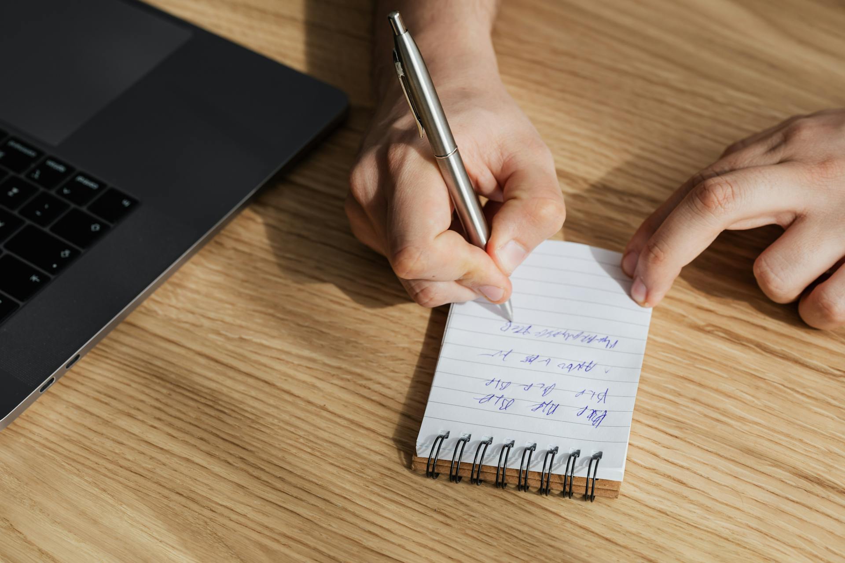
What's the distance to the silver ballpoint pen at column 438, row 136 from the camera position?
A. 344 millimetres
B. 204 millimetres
A
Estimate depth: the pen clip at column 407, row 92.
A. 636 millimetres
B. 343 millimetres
B
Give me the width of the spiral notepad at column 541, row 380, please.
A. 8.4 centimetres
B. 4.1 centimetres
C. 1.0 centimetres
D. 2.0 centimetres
A
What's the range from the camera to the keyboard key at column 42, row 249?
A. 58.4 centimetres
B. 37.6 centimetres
B
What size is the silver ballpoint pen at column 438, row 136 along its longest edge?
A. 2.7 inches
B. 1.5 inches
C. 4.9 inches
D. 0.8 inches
C
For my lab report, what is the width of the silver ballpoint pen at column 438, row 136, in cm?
1.2 centimetres
